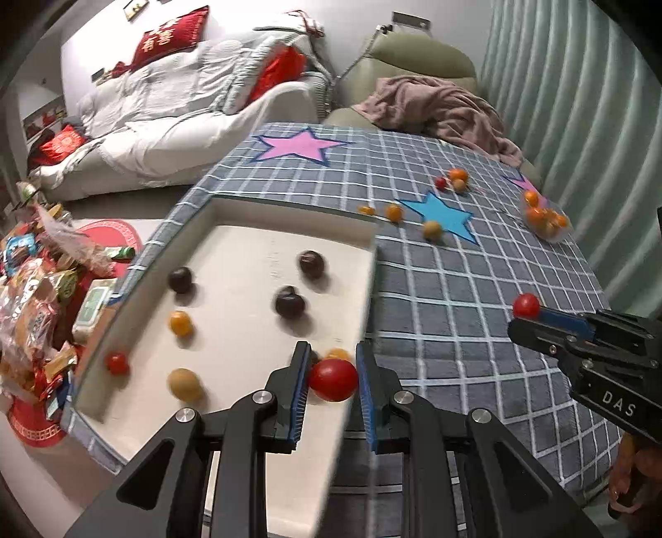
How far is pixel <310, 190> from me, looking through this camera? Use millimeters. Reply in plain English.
Pixel <310, 190> has a depth from the camera of 356 millimeters.
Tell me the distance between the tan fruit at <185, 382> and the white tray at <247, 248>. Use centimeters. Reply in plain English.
The direct distance between the tan fruit at <185, 382> and the white tray at <247, 248> works out to 16.2 centimeters.
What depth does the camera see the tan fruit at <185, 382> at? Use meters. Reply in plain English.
The estimated depth of the tan fruit at <185, 382> from the camera is 0.146 meters.
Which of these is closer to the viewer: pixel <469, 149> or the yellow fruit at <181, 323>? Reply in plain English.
Of pixel <469, 149> and the yellow fruit at <181, 323>, the camera is closer to the yellow fruit at <181, 323>.
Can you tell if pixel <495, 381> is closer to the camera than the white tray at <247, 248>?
Yes.
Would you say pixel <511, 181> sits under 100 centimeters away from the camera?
Yes.
